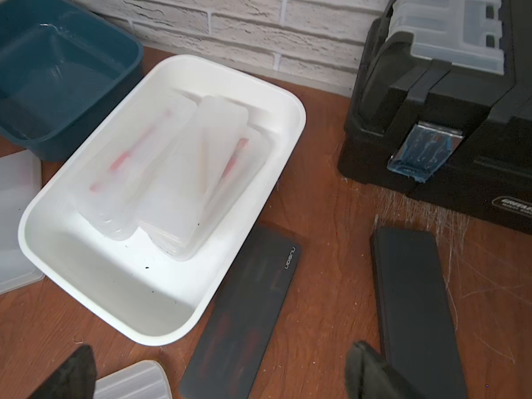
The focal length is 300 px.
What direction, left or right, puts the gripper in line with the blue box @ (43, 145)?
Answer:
left
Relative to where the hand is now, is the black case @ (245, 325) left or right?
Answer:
right
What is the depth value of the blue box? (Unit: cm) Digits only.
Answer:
42.9
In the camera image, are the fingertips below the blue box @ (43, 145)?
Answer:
yes
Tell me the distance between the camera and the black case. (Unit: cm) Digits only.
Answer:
33.5
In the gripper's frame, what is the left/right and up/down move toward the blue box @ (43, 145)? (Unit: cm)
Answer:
26.1 to the left, 5.0 down
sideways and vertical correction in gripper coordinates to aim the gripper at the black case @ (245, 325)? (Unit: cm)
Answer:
2.3 to the right, 18.8 down
